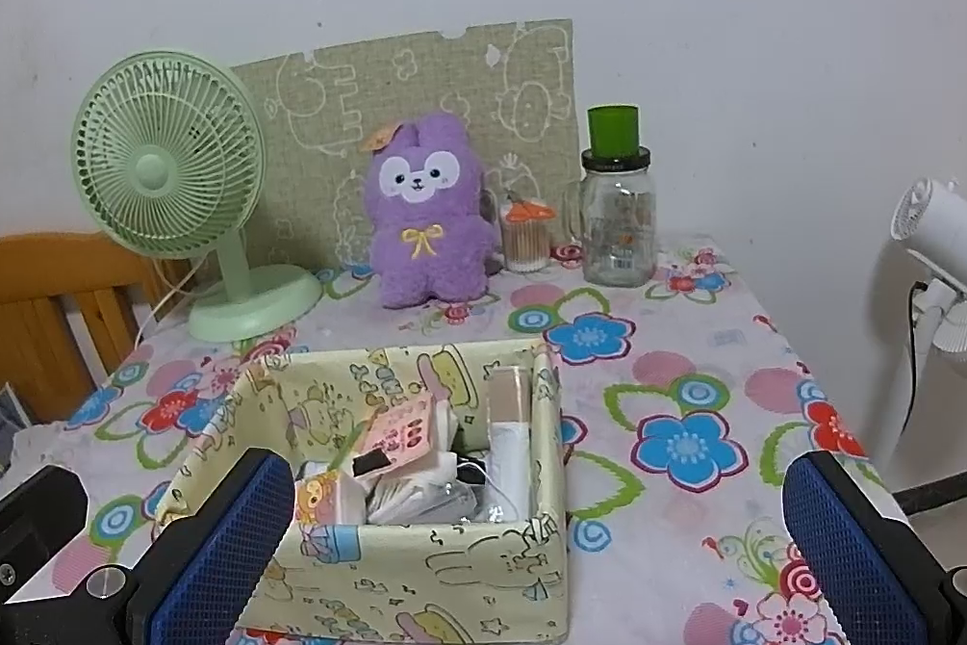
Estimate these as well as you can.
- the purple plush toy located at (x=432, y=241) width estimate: 121 mm.
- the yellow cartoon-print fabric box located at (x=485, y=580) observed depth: 234 mm.
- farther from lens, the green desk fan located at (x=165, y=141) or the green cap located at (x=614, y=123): The green cap.
